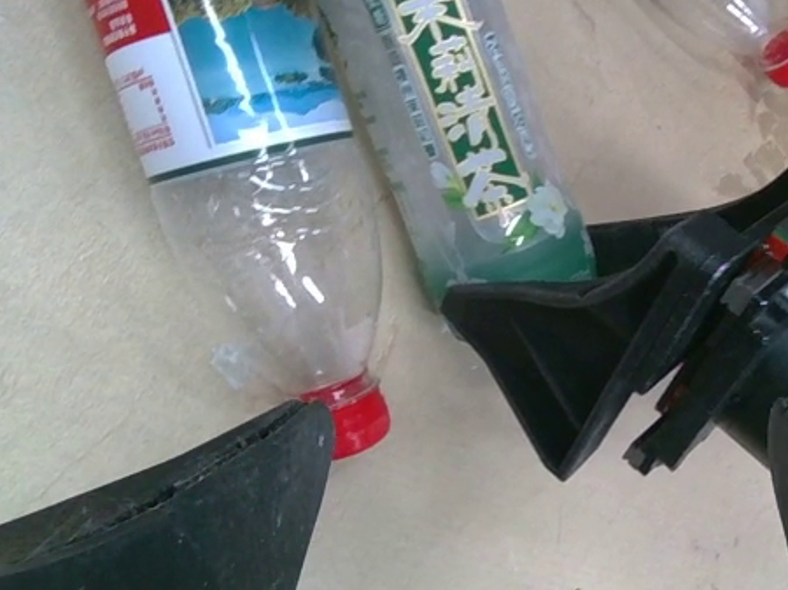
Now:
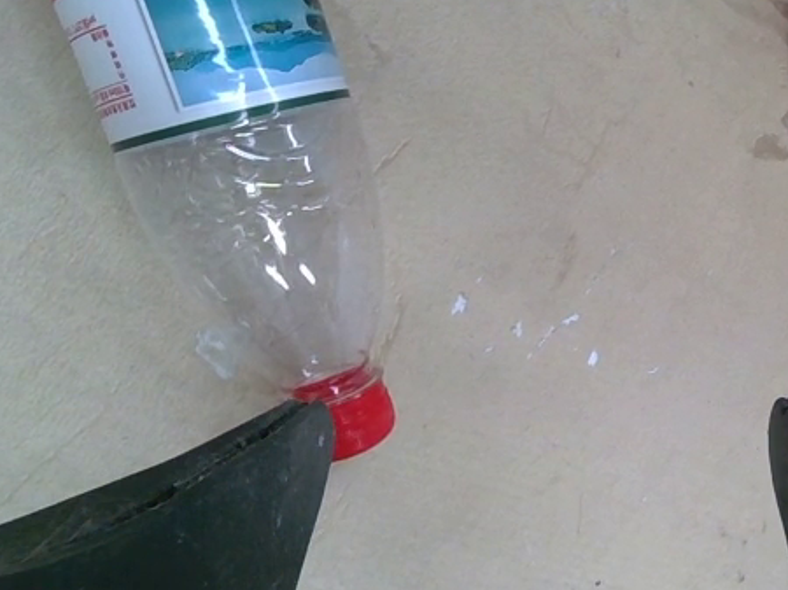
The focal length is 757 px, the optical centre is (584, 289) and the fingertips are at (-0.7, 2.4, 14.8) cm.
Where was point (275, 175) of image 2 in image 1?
[287, 203]
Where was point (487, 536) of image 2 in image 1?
[473, 542]
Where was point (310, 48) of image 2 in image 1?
[322, 95]
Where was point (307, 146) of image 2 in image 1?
[316, 179]
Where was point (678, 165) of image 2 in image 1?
[648, 202]
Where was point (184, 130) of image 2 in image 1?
[213, 164]
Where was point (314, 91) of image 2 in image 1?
[324, 132]
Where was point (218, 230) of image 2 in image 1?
[237, 252]
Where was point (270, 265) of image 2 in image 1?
[281, 284]
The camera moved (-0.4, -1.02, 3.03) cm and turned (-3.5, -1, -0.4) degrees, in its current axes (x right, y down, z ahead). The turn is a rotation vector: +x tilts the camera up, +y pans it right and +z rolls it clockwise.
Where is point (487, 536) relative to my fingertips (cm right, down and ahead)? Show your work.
Same point in image 1: (473, 542)
Lens distortion: small
Corrected for the turn = (473, 542) rotated by (3.5, 1, 0.4) degrees = (487, 490)
Shift in y = 490 - 536 = -46 px
Pixels from centre = 490 - 289 = 201 px
Depth = (focal length * move down - pixels from centre * move ahead) / shift = (757 * (-1.02) - 201 * 3.03) / (-46) = (-772.14 - 609.03) / (-46) = -1381.17 / (-46) = 30.0 cm
Right of the camera = (x - centre x) * depth / focal length = (487 - 584) * 30.0 / 757 = -3.8 cm
Down from the camera = (y - centre y) * depth / focal length = (536 - 289) * 30.0 / 757 = 9.8 cm
Offset = (right, down, depth) - fingertips = (-3.8, 9.8, 30.0) - (-0.7, 2.4, 14.8) = (-3.1, 7.4, 15.2) cm
Between the fingers? no
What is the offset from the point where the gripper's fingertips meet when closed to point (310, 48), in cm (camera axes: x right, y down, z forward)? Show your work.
Same point in image 1: (322, 95)
Lens distortion: small
Corrected for the turn = (322, 95) rotated by (3.5, 1, 0.4) degrees = (334, 44)
Shift in x = 334 - 310 = 24 px
Pixels from centre = 334 - 584 = -250 px
Depth = (focal length * move right - pixels from centre * move ahead) / shift = (757 * (-0.4) - (-250) * 3.03) / 24 = (-302.8 - (-757.5)) / 24 = 454.7 / 24 = 18.9 cm
Right of the camera = (x - centre x) * depth / focal length = (310 - 584) * 18.9 / 757 = -6.8 cm
Down from the camera = (y - centre y) * depth / focal length = (48 - 289) * 18.9 / 757 = -6.0 cm
Offset = (right, down, depth) - fingertips = (-6.8, -6.0, 18.9) - (-0.7, 2.4, 14.8) = (-6.1, -8.4, 4.1) cm
Between the fingers? no
